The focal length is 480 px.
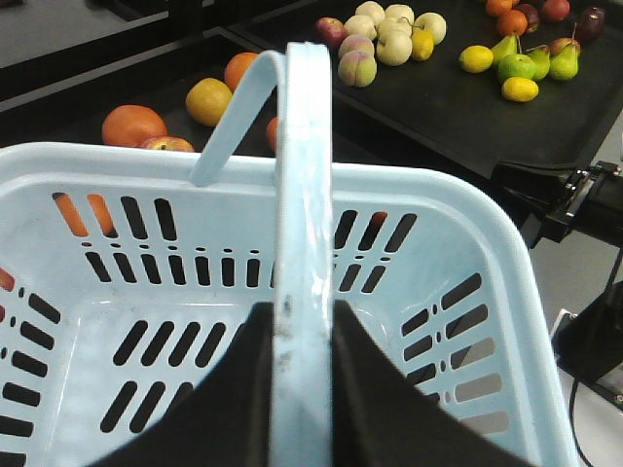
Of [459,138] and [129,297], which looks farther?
[459,138]

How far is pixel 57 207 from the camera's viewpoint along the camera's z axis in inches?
10.21

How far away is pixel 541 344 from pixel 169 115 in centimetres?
79.6

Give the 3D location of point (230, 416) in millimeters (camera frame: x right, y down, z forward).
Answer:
(-10, 30, 70)

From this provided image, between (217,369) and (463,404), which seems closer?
(217,369)

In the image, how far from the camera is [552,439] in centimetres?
18.8

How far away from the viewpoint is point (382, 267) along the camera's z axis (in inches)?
12.42

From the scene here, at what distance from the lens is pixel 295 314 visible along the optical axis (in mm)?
103

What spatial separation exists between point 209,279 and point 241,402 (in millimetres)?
275

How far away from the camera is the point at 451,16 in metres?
1.419

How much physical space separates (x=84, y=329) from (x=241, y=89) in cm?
23.1

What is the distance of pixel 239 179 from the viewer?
0.249 meters

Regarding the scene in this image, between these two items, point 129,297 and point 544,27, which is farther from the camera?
point 544,27

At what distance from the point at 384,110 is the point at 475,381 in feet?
2.667

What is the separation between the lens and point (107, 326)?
0.332m

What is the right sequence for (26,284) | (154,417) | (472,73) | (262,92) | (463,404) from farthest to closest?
(472,73) > (154,417) > (26,284) > (463,404) > (262,92)

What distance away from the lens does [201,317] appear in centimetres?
34.6

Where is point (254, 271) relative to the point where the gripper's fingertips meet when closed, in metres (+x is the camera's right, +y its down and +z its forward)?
(-0.032, 0.011, 0.217)

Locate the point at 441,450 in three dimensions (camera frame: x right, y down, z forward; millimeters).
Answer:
(18, 31, 63)

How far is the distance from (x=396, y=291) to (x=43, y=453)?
0.238 meters

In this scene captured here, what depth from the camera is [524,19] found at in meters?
1.317

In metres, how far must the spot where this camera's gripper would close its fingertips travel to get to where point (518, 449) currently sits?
0.135

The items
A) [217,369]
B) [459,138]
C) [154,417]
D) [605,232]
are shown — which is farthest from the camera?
[459,138]

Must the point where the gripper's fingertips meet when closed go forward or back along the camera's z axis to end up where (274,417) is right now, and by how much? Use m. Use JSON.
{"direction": "back", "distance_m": 0.025}

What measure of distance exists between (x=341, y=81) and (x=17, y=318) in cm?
88.6

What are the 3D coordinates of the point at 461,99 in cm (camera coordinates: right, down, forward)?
(36.5, -25.7, 108.1)

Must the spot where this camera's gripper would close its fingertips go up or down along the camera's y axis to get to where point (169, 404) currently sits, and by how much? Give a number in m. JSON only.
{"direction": "down", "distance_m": 0.095}
